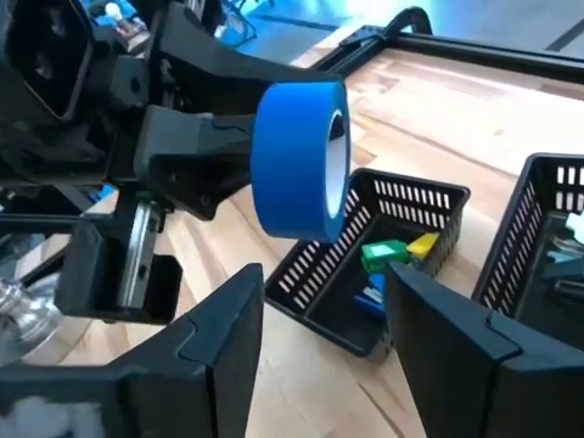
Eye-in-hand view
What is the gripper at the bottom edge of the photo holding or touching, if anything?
Nothing that I can see.

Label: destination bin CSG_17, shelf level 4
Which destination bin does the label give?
The label gives destination bin CSG_17.

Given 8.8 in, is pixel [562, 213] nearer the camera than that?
No

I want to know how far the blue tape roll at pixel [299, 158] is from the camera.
5.1 in

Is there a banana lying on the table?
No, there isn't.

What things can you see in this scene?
A blue roll of tape, black robot grippers, black slotted baskets, some small colourful blocks, a shiny metal object and a wooden tabletop.

